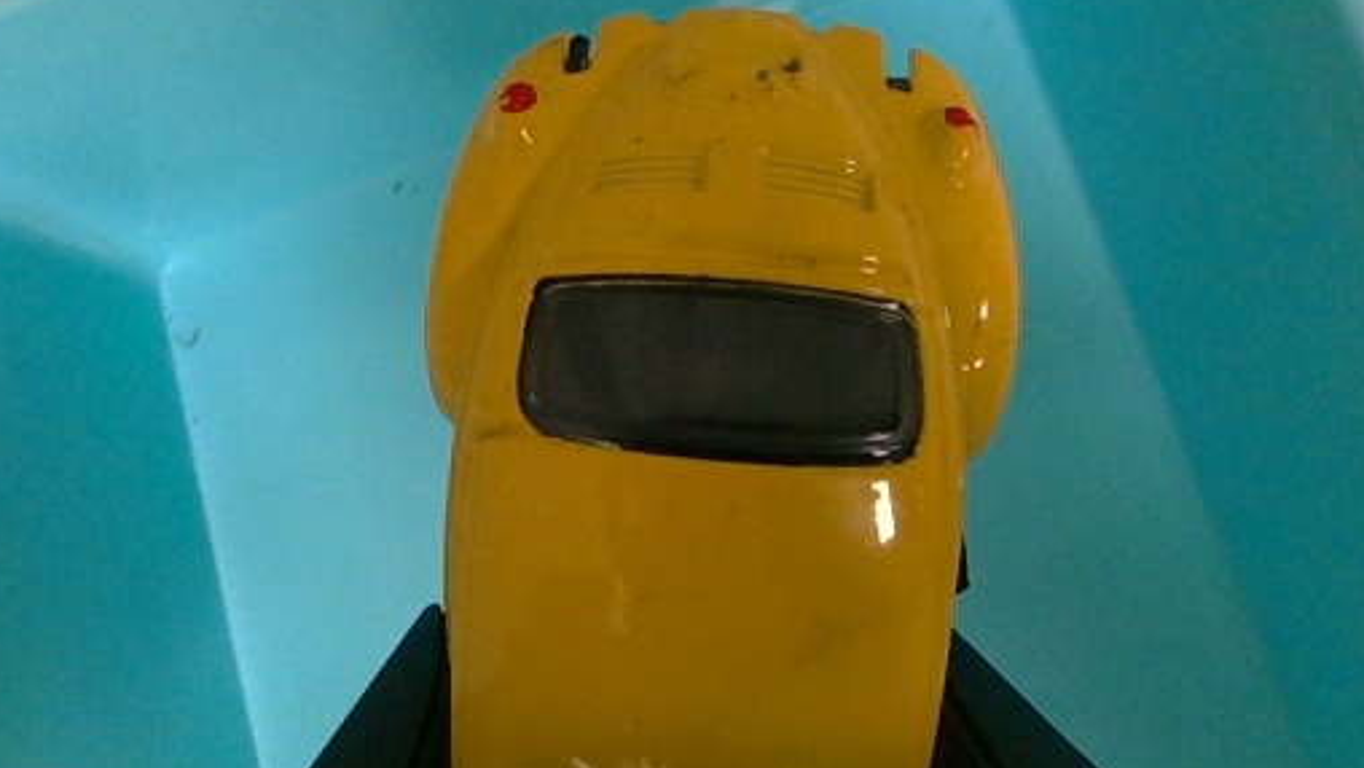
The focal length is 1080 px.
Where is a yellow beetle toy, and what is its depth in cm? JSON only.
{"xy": [707, 535], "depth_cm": 7.1}
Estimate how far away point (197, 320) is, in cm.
27.0
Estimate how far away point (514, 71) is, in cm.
9.0
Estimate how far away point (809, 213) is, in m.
0.074
